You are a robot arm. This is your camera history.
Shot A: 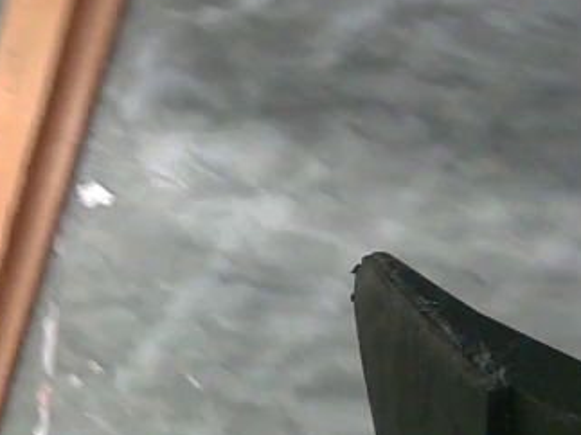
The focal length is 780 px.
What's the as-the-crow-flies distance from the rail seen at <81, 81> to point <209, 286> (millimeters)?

Roughly 63 millimeters.

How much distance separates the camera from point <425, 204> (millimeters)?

Roughly 191 millimeters.

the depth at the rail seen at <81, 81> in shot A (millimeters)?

Roughly 187 millimeters.

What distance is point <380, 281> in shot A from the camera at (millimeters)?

Roughly 130 millimeters.

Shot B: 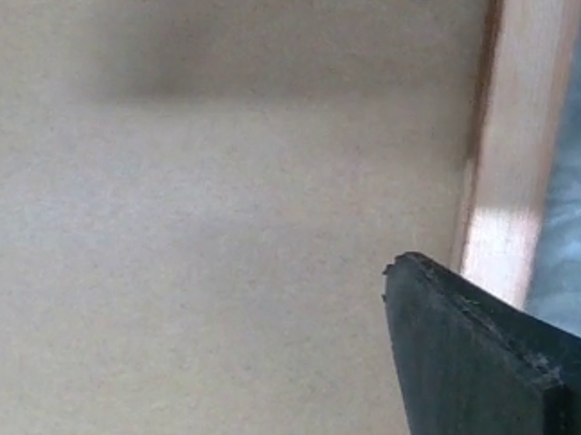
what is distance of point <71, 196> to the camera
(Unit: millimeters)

Roughly 205 millimeters.

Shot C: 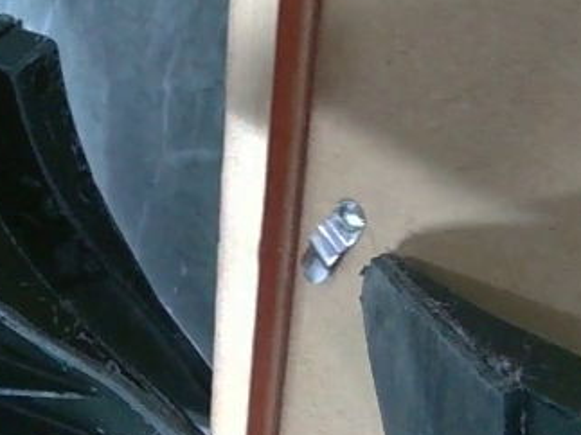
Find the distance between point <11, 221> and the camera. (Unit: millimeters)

Roughly 188 millimeters.

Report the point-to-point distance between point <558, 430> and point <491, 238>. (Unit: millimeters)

Roughly 67 millimeters.

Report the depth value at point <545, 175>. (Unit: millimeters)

Roughly 126 millimeters.

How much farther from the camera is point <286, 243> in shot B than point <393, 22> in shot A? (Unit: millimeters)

29 millimeters.

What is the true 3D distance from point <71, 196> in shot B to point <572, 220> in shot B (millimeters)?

Roughly 125 millimeters.

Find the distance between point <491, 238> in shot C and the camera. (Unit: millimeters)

Roughly 137 millimeters.

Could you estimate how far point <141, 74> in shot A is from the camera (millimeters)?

Roughly 185 millimeters.

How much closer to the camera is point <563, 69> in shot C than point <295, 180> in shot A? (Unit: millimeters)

74 millimeters.

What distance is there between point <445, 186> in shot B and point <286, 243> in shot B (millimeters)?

Roughly 42 millimeters.

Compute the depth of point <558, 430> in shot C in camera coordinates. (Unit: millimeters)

Roughly 72 millimeters.

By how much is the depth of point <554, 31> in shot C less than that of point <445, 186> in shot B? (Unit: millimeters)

75 millimeters.

